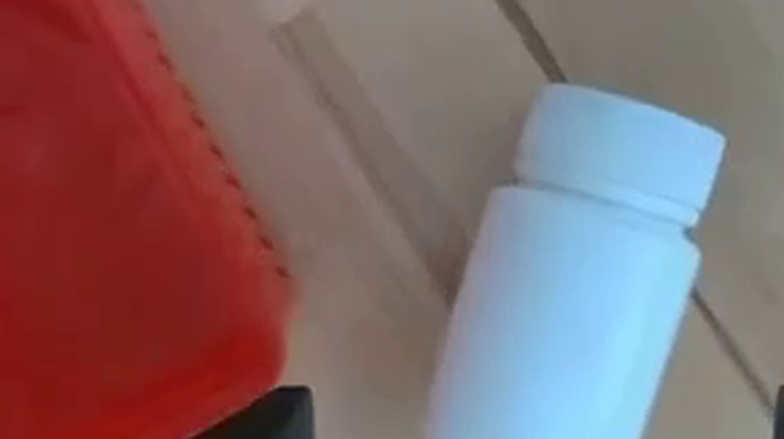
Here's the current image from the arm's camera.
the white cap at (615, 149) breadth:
1.7 cm.
